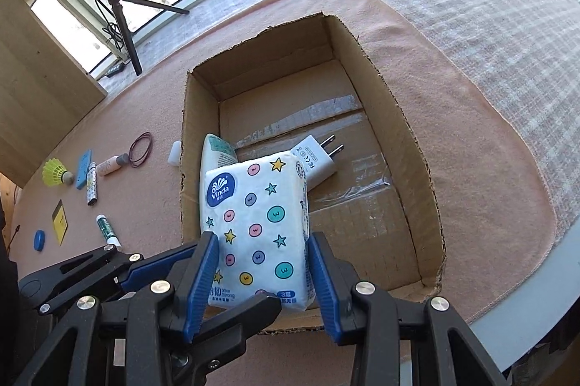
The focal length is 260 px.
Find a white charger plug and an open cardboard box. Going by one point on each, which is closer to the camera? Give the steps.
White charger plug: pixel (315, 158), depth ≈ 20.2 cm
Open cardboard box: pixel (423, 175), depth ≈ 13.3 cm
Comparison: 13.3 < 20.2
Closer to the camera: open cardboard box
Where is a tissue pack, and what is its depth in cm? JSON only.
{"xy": [256, 221], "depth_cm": 11.5}
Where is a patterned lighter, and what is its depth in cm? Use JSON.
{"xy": [92, 188], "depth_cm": 35.1}
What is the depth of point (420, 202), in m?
0.142
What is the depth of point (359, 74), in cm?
20.8
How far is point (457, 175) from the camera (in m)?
0.171
